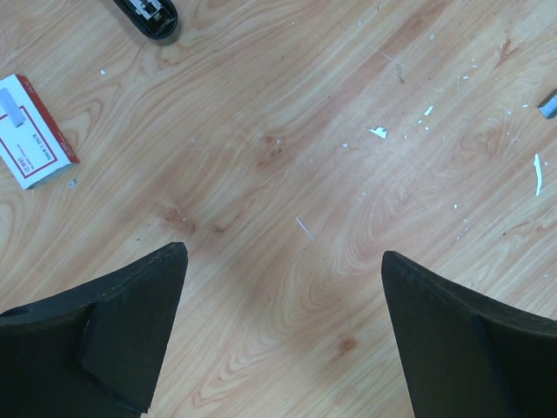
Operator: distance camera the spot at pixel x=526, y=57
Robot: ~10.3 in.
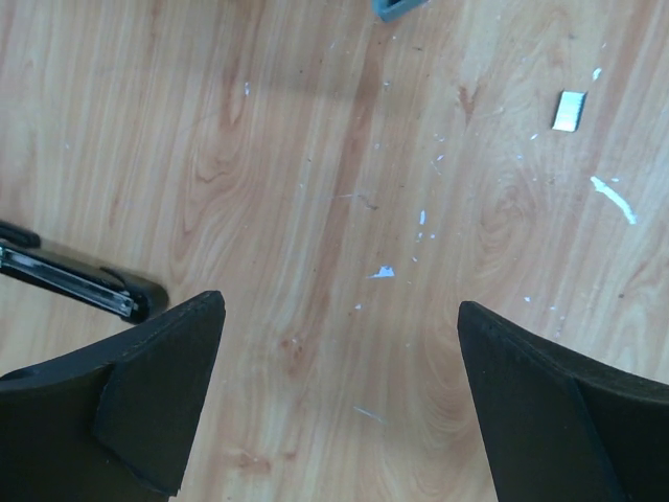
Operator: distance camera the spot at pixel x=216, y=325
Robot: ~5.6 in.
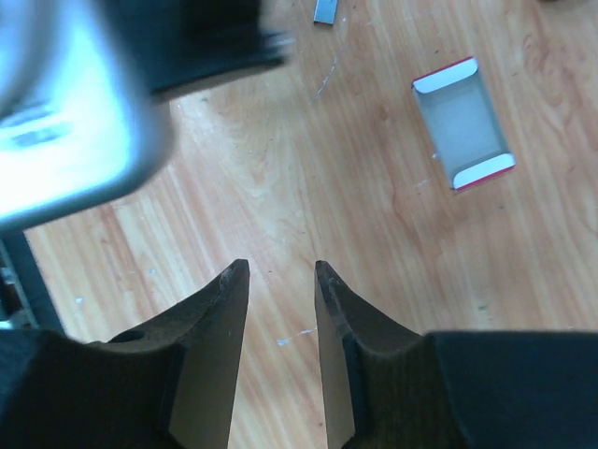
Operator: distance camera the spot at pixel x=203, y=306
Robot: ~3.8 in.
